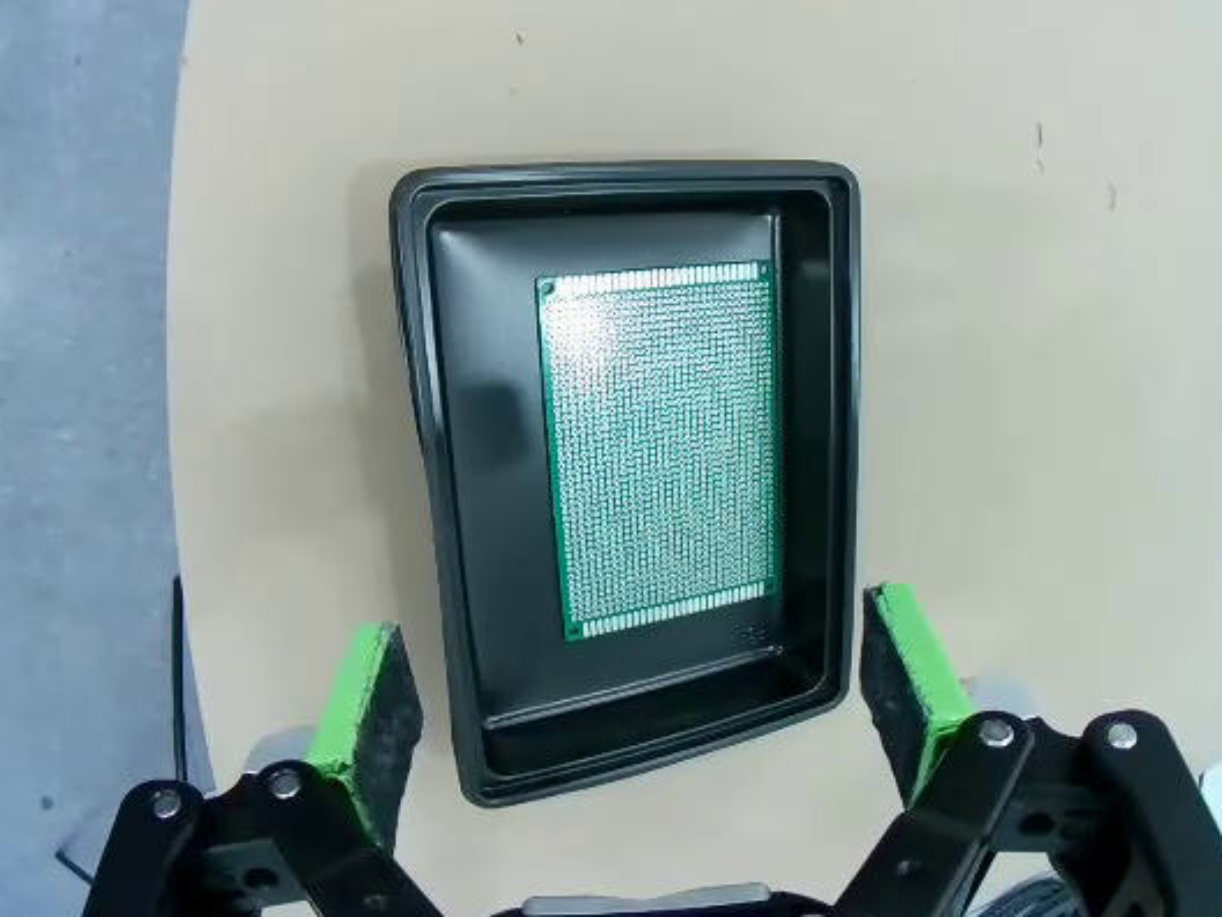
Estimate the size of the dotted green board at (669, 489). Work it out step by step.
Actual size ≈ 12.0 cm
Edges: (654, 268), (679, 615)
Apparent size = √((679 − 654)² + (615 − 268)²) = 348 px
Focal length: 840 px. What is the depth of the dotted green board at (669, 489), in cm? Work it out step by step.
Depth = focal length × actual size / apparent size = 840 × 12.0 / 348 = 29.0 cm
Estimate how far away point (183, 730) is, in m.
1.037
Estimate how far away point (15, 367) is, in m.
0.874
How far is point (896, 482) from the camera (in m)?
0.315
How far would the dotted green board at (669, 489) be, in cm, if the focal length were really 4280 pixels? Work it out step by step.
Depth = focal length × actual size / apparent size = 4280 × 12.0 / 348 = 147.6 cm
